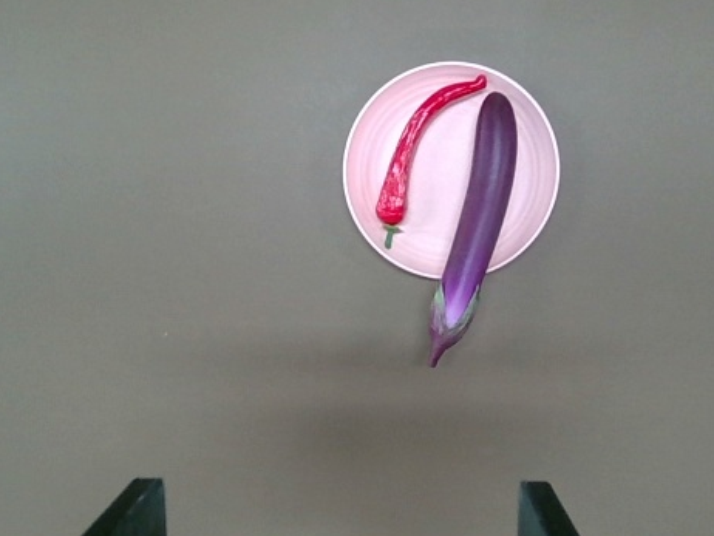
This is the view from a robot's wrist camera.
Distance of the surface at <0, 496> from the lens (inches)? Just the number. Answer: 24.6
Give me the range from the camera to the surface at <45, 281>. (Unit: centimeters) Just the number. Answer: 60.5
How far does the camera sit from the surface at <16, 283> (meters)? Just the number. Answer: 0.607
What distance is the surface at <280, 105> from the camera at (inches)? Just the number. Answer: 22.5
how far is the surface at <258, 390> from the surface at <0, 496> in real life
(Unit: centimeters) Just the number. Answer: 29.4
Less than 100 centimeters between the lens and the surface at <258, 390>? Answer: Yes
